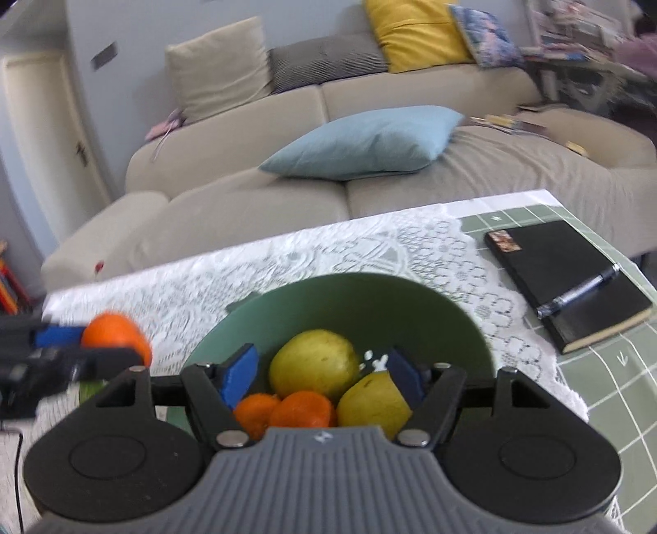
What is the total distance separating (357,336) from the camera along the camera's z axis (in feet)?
0.81

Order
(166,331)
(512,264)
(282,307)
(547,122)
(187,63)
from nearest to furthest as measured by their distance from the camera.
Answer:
(282,307), (512,264), (166,331), (547,122), (187,63)

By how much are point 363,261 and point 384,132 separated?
348mm

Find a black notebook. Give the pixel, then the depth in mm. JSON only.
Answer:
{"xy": [570, 279], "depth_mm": 246}

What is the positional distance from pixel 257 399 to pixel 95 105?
1854 millimetres

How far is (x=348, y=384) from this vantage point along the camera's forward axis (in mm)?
205

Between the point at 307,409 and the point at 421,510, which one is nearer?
the point at 421,510

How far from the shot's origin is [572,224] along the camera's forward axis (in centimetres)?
35.4

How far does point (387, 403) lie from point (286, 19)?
1482mm

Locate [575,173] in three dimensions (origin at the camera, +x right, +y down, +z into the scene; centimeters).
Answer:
(58.7, -24.2, 51.0)

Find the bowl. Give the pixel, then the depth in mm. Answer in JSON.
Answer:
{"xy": [340, 299], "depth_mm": 240}

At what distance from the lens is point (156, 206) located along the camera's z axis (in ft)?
3.65

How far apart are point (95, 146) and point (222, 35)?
2165mm

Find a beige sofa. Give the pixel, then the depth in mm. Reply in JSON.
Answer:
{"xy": [287, 197], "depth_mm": 683}

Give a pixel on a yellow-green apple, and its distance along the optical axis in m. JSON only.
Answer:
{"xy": [313, 365], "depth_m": 0.206}

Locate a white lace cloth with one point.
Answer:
(349, 246)

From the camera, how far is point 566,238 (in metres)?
0.31

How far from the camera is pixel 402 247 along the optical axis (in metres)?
0.40

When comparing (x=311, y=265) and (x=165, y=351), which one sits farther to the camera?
(x=311, y=265)

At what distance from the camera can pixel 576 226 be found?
1.130ft

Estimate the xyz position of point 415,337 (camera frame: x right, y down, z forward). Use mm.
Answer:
(65, 44, 213)

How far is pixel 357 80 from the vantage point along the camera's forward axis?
3.398ft

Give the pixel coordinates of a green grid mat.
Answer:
(607, 394)
